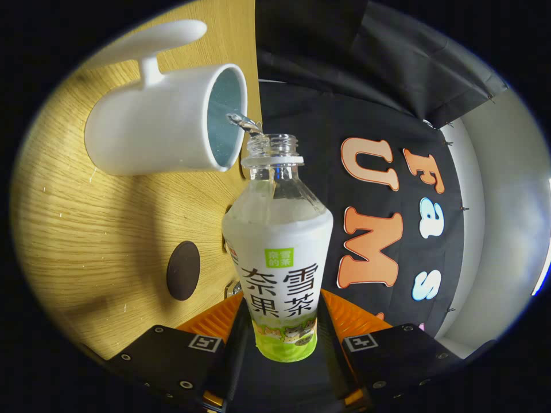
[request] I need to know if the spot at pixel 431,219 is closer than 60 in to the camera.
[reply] Yes
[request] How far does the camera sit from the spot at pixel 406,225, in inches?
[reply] Around 26.0 in
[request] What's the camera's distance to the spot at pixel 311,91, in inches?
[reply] Around 32.4 in
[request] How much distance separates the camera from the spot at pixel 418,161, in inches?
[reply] Around 31.2 in
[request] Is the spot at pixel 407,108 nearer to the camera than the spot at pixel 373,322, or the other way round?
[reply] The spot at pixel 373,322
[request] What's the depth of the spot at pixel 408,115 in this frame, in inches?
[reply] Around 35.3 in
